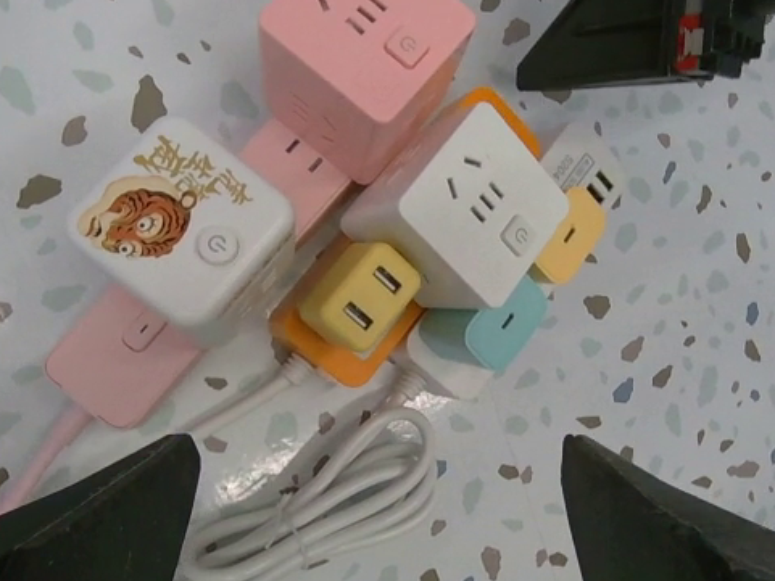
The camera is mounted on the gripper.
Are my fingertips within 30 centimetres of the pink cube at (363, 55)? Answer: yep
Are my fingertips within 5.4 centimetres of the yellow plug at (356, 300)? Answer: nope
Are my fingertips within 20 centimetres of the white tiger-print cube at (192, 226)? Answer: yep
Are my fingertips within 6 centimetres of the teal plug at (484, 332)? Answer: nope
